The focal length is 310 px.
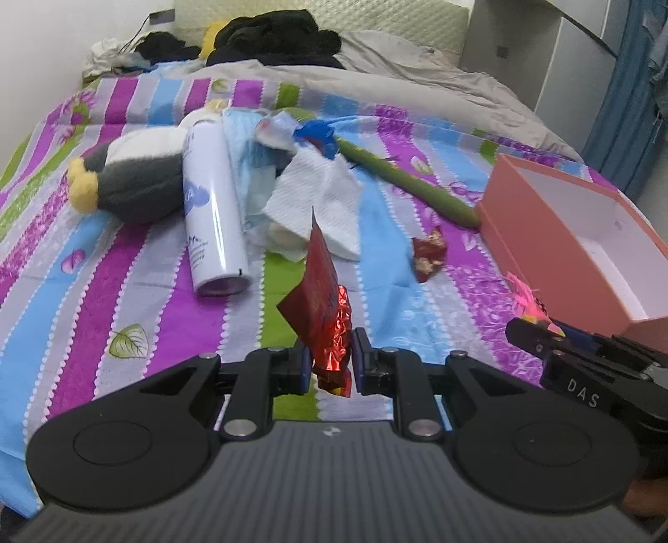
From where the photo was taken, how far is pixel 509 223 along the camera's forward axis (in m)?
0.37

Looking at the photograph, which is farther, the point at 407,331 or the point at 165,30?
the point at 165,30

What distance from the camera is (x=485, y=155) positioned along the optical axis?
2.213 feet

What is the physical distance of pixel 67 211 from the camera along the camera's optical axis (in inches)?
14.63

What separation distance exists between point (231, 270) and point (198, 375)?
20.8 cm

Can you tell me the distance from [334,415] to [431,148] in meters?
0.59

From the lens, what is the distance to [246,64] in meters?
0.66

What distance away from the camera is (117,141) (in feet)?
1.12

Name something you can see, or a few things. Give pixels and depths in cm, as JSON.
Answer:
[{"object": "small crumpled red wrapper", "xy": [427, 252], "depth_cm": 35.7}, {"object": "red foil wrapper", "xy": [323, 304], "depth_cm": 13.3}, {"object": "box", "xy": [542, 233], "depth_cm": 30.0}, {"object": "long green plush", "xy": [400, 176], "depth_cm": 49.3}, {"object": "white paper towel", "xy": [317, 196], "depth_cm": 35.5}, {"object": "grey duvet", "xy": [417, 75], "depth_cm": 94.4}]

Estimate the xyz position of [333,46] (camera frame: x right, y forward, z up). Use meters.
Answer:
(0.004, 0.954, 0.799)

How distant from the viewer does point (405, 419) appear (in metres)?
0.06

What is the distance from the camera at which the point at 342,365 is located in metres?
0.12

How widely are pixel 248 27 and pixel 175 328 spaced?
110.3 centimetres

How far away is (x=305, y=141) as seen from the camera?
0.40 metres

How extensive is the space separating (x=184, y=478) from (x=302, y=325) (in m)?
0.09

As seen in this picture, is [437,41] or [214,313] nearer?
[214,313]

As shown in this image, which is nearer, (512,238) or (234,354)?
(234,354)

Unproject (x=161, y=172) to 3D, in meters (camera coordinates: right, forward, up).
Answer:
(-0.203, 0.322, 0.108)
